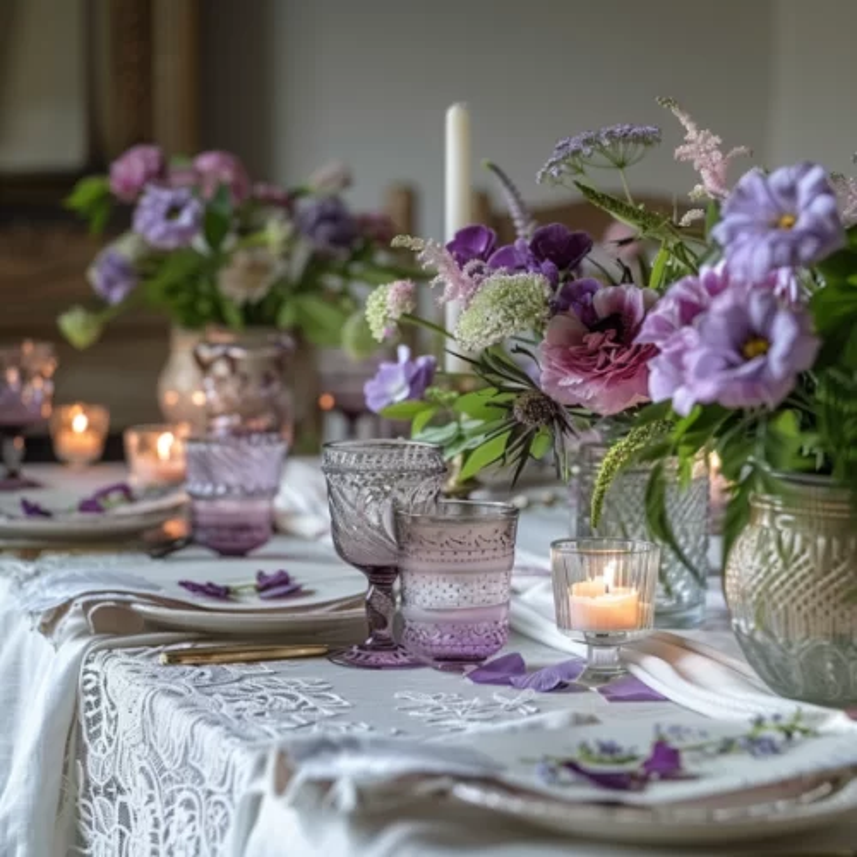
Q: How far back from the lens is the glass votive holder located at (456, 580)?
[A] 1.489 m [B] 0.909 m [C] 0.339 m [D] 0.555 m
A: A
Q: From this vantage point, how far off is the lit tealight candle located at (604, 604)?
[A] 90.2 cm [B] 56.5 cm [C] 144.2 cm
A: C
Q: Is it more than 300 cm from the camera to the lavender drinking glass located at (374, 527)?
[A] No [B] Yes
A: A
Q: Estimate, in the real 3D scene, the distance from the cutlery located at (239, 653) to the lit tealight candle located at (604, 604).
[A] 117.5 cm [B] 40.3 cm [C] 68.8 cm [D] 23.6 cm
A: D
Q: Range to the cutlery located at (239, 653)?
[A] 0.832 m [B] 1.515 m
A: B
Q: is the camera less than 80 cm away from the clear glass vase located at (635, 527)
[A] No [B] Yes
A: A
